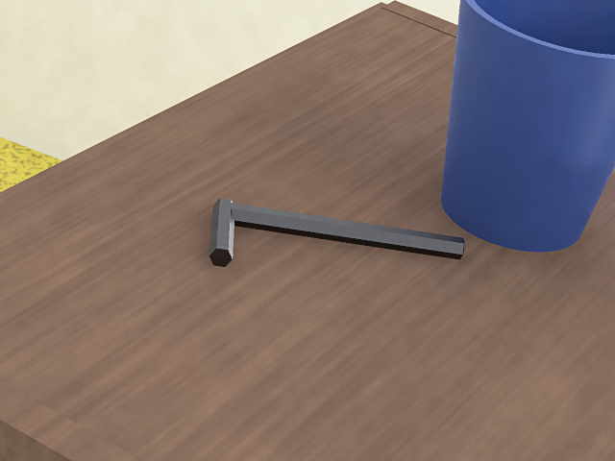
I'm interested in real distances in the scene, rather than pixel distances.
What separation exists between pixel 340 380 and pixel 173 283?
0.06 metres

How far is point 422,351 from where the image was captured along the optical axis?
1.529 feet

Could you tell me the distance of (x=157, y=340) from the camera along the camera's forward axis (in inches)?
17.58

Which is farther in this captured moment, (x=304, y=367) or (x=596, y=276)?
(x=596, y=276)

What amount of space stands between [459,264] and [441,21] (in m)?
0.20

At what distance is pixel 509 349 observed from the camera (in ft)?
1.56

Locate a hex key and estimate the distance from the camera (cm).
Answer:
[321,230], 50.8 cm

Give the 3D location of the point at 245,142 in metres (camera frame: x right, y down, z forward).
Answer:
(-0.022, -0.031, 0.558)

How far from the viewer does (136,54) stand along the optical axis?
3.31 metres

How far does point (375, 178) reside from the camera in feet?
1.81

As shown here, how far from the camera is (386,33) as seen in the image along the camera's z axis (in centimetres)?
66.6

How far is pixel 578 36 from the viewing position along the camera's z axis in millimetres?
545

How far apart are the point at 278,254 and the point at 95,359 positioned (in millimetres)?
85

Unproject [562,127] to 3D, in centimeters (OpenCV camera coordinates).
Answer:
(7.9, -3.2, 49.7)

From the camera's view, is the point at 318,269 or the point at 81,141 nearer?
the point at 318,269

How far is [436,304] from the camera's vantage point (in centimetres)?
48.9

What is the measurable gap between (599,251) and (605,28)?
7.5cm

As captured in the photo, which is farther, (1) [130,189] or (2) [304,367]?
(1) [130,189]
